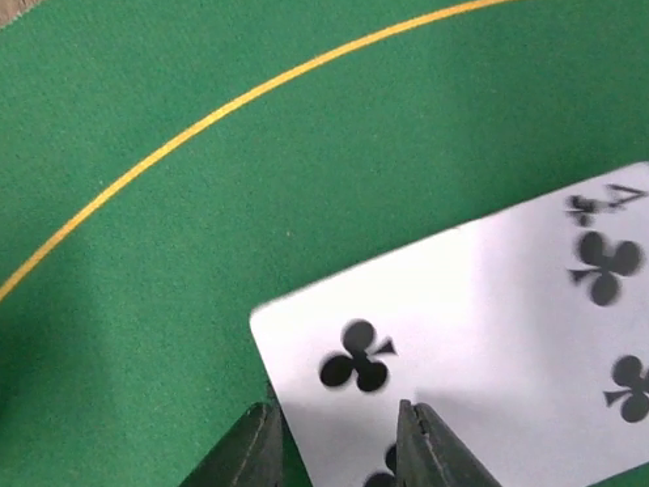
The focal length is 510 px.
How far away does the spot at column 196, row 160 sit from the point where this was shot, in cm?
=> roughly 10.1 cm
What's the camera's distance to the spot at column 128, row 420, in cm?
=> roughly 9.9 cm
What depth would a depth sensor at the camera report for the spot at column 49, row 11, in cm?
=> roughly 9.9 cm
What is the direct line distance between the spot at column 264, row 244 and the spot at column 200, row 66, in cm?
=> roughly 3.7 cm
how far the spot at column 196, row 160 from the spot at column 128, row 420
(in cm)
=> roughly 5.3 cm
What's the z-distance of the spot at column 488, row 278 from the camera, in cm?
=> roughly 10.1 cm
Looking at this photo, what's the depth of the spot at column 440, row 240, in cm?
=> roughly 10.1 cm
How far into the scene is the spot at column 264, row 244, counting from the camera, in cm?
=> roughly 10.2 cm
